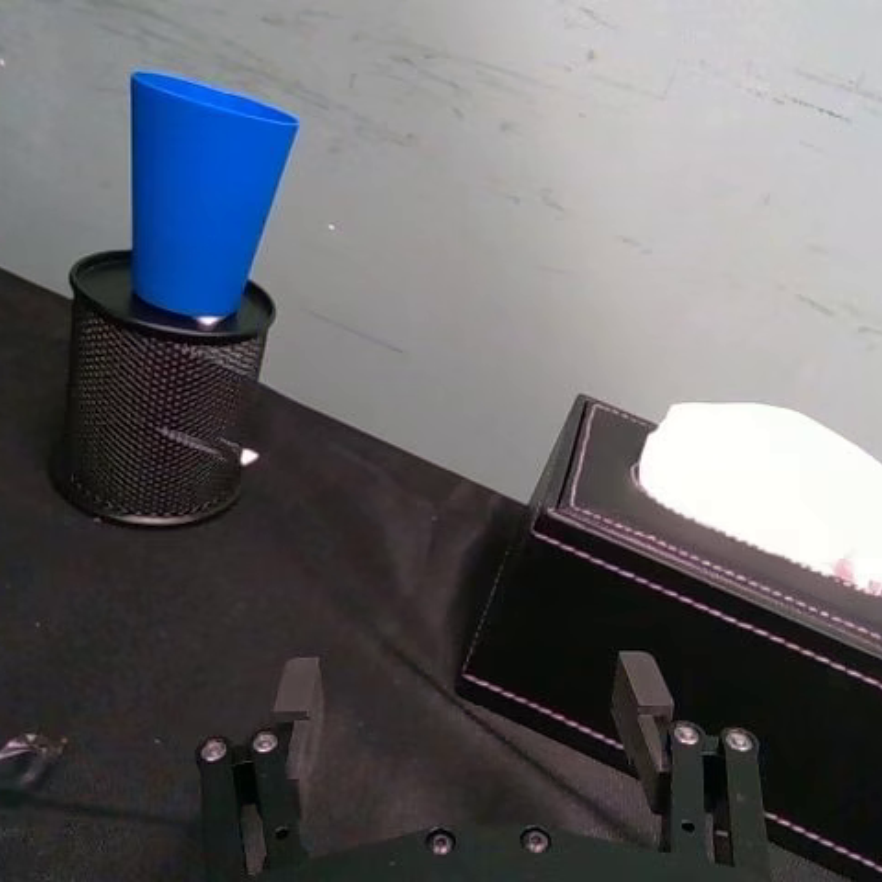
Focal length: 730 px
[request] gripper aperture needed for the blue cup at column 204, row 192? A rough figure will do. Reply in plain English.
[reply] 5cm
[request] Report the depth value at the blue cup at column 204, row 192. A rough figure will do. Reply in plain English.
[reply] 26cm.
[request] Looking at this picture, how long is the blue cup at column 204, row 192? A rough figure will do. Reply in plain English.
[reply] I'd guess 9cm.
